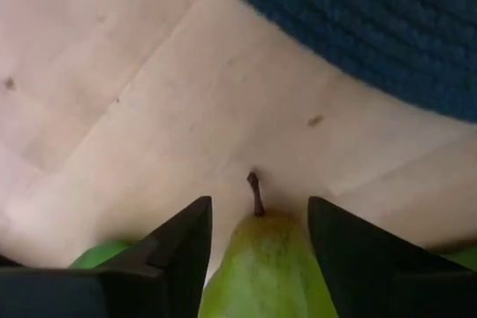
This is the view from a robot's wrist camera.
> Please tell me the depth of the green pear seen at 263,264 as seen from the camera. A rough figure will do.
0.11 meters.
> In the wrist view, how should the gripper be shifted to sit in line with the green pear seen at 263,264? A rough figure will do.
Right: 0.00 meters and down: 0.02 meters.
